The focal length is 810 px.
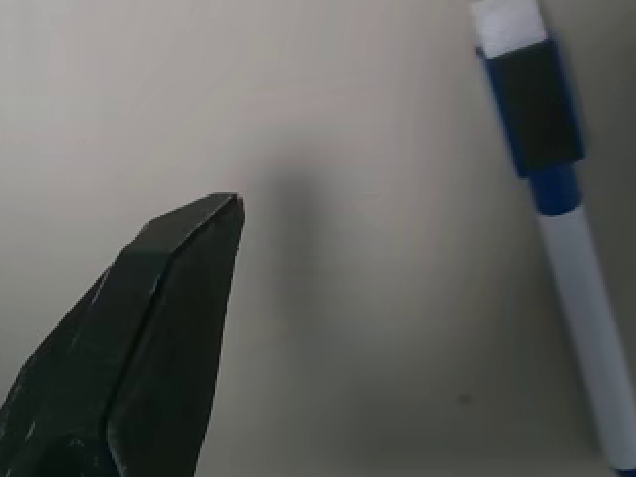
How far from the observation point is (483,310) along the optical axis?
0.537ft

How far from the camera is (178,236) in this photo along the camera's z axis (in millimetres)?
106

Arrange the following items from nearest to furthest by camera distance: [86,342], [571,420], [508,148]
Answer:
[86,342], [508,148], [571,420]

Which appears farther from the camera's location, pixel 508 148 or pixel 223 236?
pixel 508 148

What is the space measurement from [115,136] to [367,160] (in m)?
0.046

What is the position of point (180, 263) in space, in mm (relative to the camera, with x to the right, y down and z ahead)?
(-17, 3, 101)

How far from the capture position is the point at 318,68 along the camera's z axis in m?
0.141

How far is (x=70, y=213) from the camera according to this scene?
0.506 feet

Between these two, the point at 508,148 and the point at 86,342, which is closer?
the point at 86,342

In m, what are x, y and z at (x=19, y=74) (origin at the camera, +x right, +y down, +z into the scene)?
(-0.052, -0.029, 0.142)

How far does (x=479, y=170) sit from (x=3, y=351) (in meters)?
0.101

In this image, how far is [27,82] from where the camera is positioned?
14.2 centimetres

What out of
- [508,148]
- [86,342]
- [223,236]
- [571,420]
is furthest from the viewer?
[571,420]

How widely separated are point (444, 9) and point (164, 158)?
0.187 ft

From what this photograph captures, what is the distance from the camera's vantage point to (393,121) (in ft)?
0.476

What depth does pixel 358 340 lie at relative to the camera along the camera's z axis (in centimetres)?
16.7

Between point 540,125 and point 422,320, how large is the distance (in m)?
0.047

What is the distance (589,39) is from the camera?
0.137 meters

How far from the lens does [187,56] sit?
5.51 inches

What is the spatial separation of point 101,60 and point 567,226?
0.299 feet

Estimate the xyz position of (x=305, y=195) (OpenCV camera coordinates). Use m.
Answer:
(-0.002, -0.008, 0.152)

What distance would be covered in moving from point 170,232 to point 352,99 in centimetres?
5.0

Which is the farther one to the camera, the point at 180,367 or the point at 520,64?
the point at 520,64
